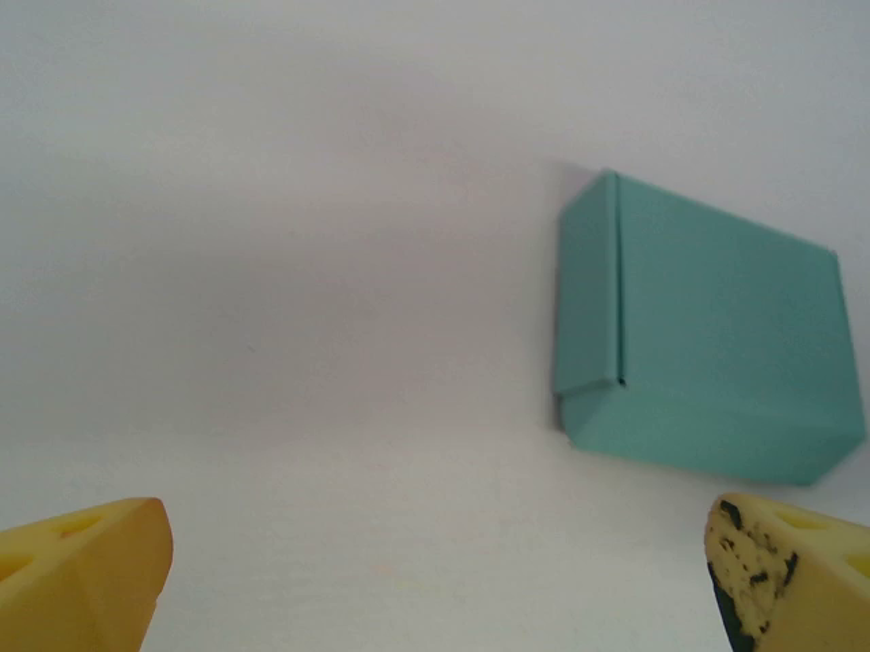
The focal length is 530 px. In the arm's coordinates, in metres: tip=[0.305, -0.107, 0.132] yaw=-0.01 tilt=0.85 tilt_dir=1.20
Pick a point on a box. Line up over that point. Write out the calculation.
Box: pixel (707, 341)
Where the gripper would land: (323, 514)
Gap right in the picture ≈ 0.147 m
Gap up in the picture ≈ 0.068 m
Picture right, in the arm's axes = (cos(yaw), sin(yaw)) = (cos(-0.01), sin(-0.01)) = (1.000, -0.010)
Picture up, in the arm's axes = (-sin(yaw), cos(yaw)) = (0.010, 1.000)
Move = gap right · picture right + gap up · picture up = 0.147 · (1.000, -0.010) + 0.068 · (0.010, 1.000) = (0.148, 0.067) m
Target = tip + move = (0.305, -0.107) + (0.148, 0.067) = (0.453, -0.040) m
Length of the move = √(0.148² + 0.067²) = 0.162 m
Lined up before moving (within 0.02 m)? 0.162 ≥ 0.02, so no
